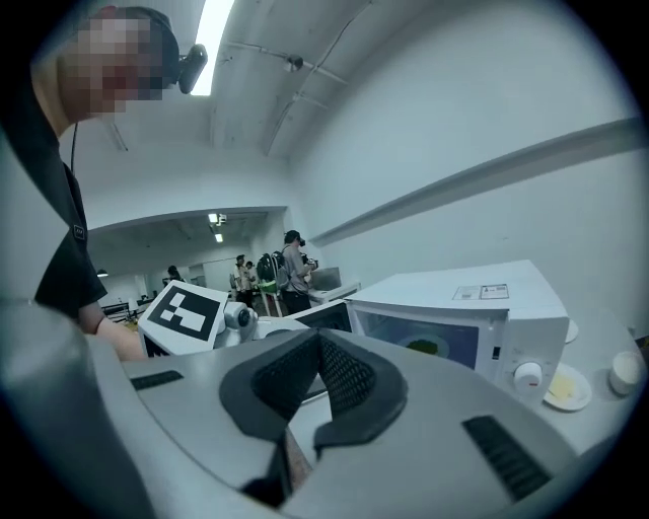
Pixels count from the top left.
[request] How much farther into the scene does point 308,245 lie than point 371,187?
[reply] 1.22 meters
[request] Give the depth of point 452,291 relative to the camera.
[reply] 0.24 meters
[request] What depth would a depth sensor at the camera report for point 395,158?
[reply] 1.13 meters
